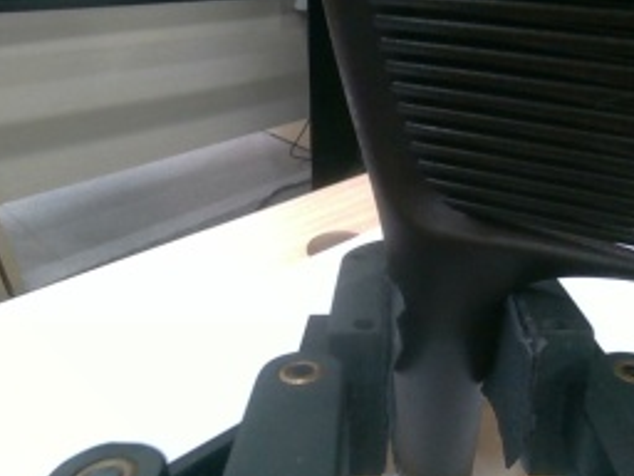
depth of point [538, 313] Point [538, 313] is at a depth of 3.0 inches.
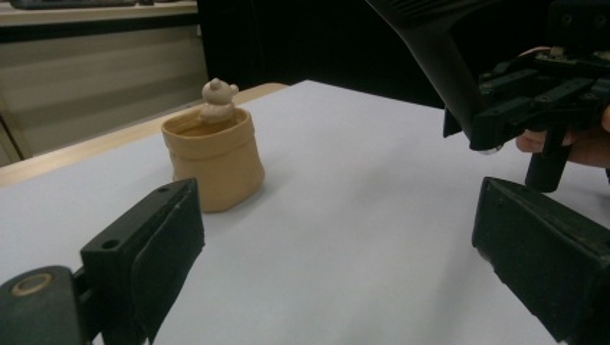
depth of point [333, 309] Point [333, 309] is at a depth of 8.1 inches.
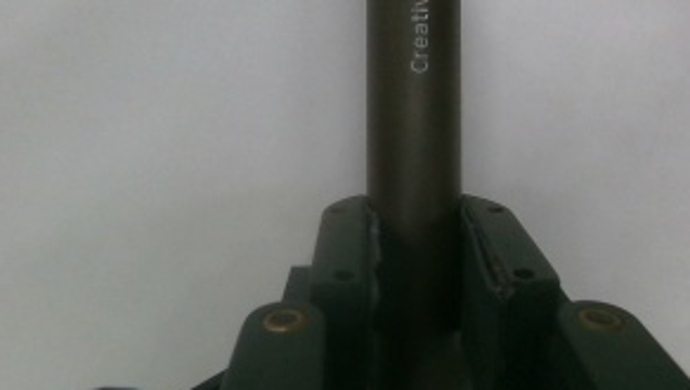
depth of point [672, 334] Point [672, 334] is at a depth of 4.7 inches.
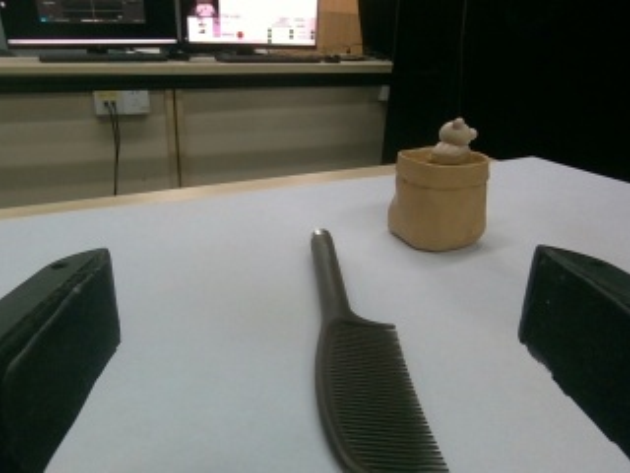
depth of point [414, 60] Point [414, 60] is at a depth of 56.5 inches.
